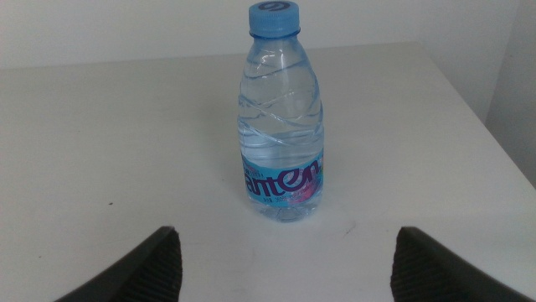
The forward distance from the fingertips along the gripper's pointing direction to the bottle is fifteen centimetres.
